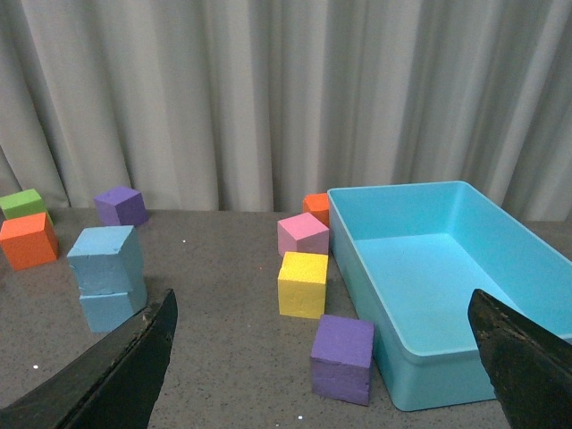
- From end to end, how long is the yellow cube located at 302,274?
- About 83 millimetres.
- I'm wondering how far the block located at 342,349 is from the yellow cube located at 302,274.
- About 116 millimetres.
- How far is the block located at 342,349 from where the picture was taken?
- About 355 millimetres.
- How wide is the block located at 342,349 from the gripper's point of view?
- About 59 millimetres.
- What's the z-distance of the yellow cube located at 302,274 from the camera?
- About 447 millimetres.
